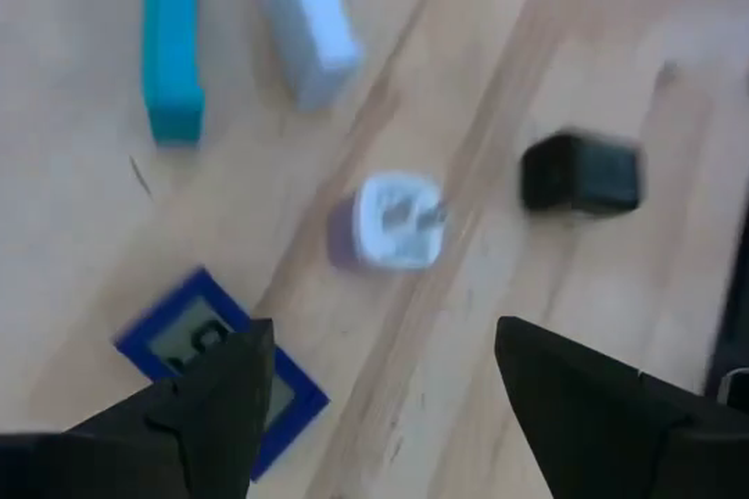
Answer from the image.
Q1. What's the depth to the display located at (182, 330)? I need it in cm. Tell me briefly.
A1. Looks like 13.8 cm.

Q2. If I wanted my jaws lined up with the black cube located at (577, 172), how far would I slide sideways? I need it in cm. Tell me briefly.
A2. Approximately 8.2 cm right.

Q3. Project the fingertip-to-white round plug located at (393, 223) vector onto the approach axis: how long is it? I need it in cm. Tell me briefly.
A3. Approx. 4.0 cm.

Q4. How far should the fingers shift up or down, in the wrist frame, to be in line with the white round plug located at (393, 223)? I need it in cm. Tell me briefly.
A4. Jog 1.6 cm up.

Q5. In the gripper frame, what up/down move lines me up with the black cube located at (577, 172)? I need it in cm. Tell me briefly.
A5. Go 2.6 cm up.

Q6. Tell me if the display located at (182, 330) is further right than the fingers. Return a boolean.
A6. false

